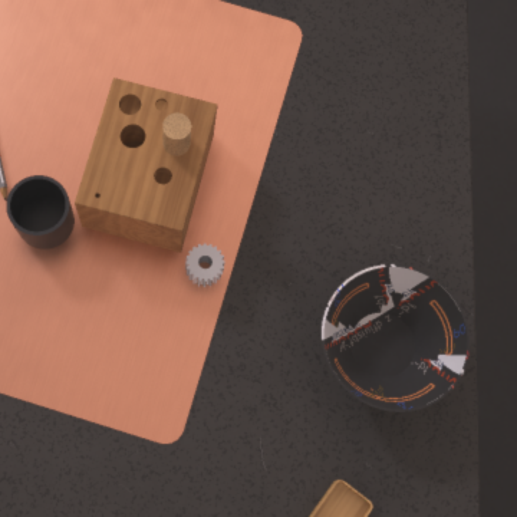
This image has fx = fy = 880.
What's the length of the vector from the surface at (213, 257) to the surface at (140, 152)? 110 mm
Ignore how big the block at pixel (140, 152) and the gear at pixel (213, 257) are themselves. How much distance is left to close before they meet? 8 mm
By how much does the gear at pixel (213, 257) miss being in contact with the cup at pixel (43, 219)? 105 mm
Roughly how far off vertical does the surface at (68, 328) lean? 90 deg
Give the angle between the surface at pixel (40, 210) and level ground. 0 deg
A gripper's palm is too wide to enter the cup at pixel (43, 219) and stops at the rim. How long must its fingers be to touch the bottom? 46 mm
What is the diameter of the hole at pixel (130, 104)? 19 mm
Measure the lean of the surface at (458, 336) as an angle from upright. 28 deg
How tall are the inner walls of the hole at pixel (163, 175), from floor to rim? 14 mm
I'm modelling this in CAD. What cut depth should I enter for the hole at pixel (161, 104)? 4 mm
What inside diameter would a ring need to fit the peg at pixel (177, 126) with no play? 23 mm
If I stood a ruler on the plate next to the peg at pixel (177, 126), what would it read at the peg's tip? 36 mm
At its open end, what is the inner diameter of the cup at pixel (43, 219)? 47 mm
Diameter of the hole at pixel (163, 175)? 15 mm
